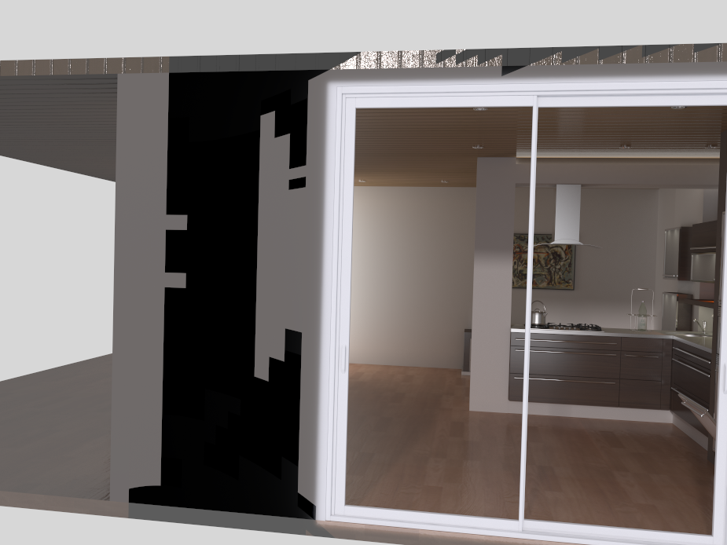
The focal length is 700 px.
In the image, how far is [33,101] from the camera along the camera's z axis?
5207mm

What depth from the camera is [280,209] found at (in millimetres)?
4195

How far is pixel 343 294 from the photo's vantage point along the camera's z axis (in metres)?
4.17

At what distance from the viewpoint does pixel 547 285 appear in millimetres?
10170

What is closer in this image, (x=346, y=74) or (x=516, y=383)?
(x=346, y=74)

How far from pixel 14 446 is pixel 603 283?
782 centimetres

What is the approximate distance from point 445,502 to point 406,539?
0.56 metres

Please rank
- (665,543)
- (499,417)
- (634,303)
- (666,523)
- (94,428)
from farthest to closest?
(634,303), (499,417), (94,428), (666,523), (665,543)

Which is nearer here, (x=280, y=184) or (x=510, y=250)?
(x=280, y=184)

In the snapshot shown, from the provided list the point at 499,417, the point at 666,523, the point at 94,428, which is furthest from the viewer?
the point at 499,417

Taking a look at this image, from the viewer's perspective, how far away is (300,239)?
418 centimetres

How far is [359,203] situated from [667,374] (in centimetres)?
513

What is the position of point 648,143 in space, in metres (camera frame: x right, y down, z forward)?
(2.56, -1.16, 6.34)

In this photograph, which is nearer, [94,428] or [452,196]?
[94,428]

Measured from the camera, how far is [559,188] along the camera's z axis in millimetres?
7362

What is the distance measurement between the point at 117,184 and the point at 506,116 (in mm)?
2886

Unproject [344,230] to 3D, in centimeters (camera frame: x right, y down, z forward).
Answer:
(-11, -25, 417)

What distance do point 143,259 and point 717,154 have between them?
5.54 m

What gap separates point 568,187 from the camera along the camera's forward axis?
7348 mm

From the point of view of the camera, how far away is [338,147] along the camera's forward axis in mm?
4142

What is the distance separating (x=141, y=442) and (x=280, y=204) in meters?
1.74

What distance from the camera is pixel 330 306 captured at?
4154 millimetres

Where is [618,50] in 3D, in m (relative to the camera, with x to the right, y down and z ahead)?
(1.41, -1.23, 3.89)
